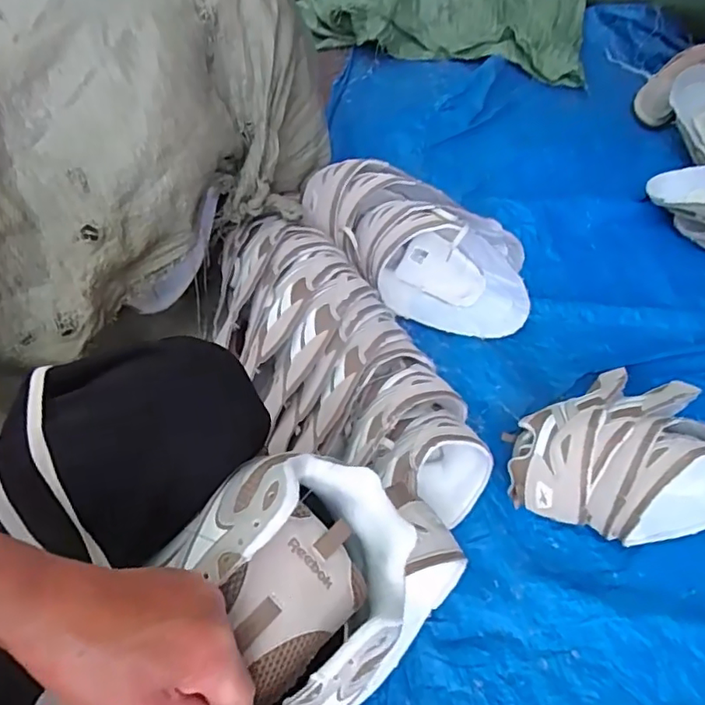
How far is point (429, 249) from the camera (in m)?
0.78
